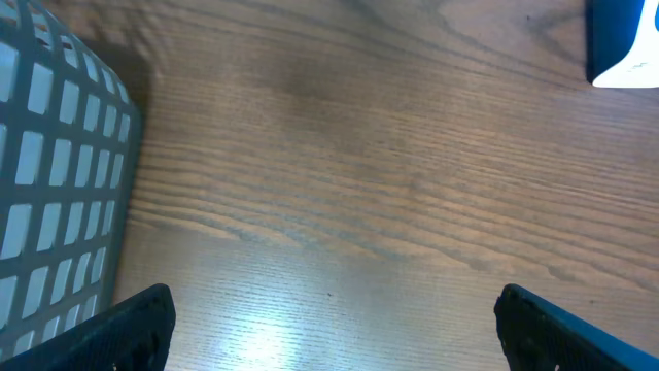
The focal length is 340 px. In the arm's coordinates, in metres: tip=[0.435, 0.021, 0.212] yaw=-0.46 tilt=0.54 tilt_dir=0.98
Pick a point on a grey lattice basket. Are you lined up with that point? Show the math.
Grey lattice basket: pixel (69, 117)
Where the gripper would land: (312, 240)
Error right in the picture ≈ -0.142 m
Error up in the picture ≈ 0.079 m
Picture right, in the arm's axes = (cos(yaw), sin(yaw)) = (cos(-0.46), sin(-0.46)) = (0.896, -0.444)
Picture up, in the arm's axes = (-sin(yaw), cos(yaw)) = (0.444, 0.896)
Move = error right * picture right + error up * picture up = -0.142 * (0.896, -0.444) + 0.079 * (0.444, 0.896) = (-0.092, 0.134) m
New position = tip + move = (0.435, 0.021) + (-0.092, 0.134) = (0.343, 0.155) m
Length of the move = sqrt((-0.092)^2 + 0.134^2) = 0.163 m
Lined up (within 0.02 m)? 0.163 >= 0.02, so no
